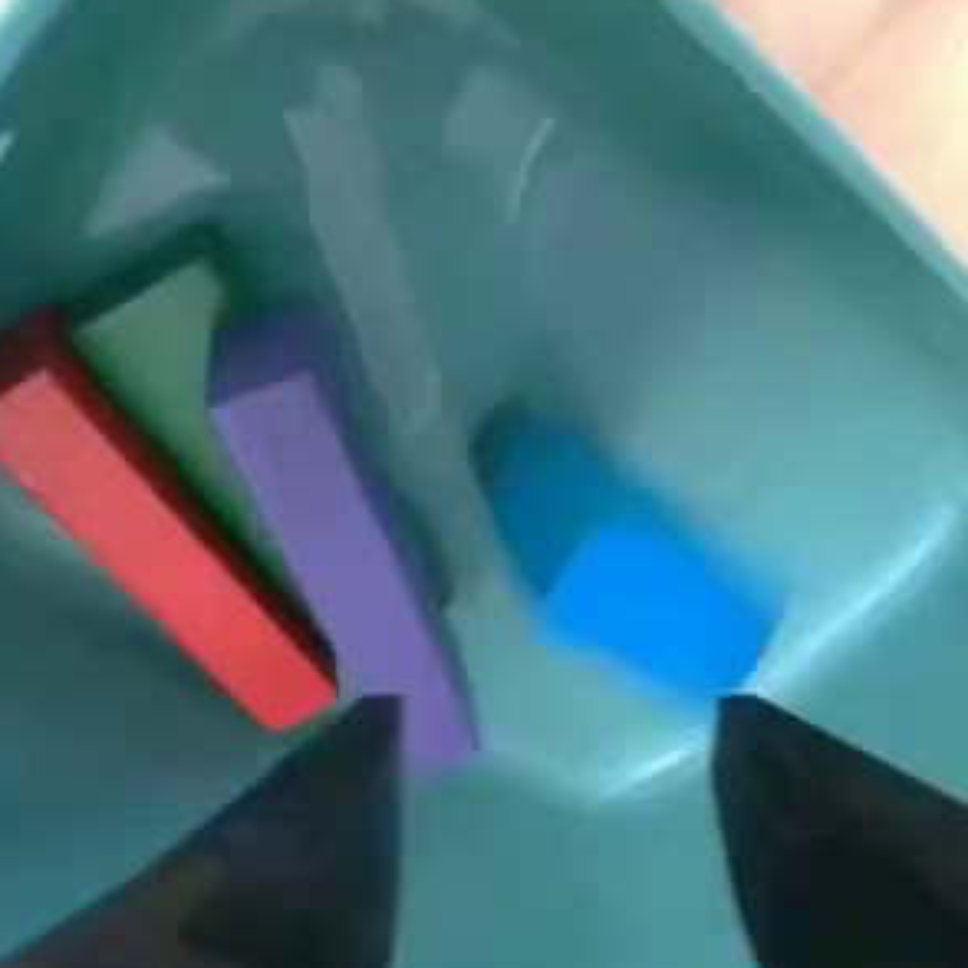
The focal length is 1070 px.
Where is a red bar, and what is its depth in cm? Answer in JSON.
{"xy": [146, 525], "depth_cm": 15.9}
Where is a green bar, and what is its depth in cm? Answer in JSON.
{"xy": [172, 337], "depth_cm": 15.5}
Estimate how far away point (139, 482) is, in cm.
15.4
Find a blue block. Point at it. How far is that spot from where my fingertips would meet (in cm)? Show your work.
Where the fingertips would meet: pixel (549, 752), depth: about 11.0 cm
Blue block: pixel (623, 571), depth: about 19.1 cm
Forward = object depth - fingertip depth = 19.1 - 11.0 = 8.1 cm
Right of the fingertips: about 2.1 cm
Down from the fingertips: about -1.8 cm
Total distance = sqrt(forward^2 + right^2 + down^2) = sqrt(8.1^2 + 2.1^2 + (-1.8)^2) = 8.6 cm
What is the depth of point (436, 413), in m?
0.184
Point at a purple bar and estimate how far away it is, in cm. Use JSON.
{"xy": [344, 525], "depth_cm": 15.5}
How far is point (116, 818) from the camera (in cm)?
17.4
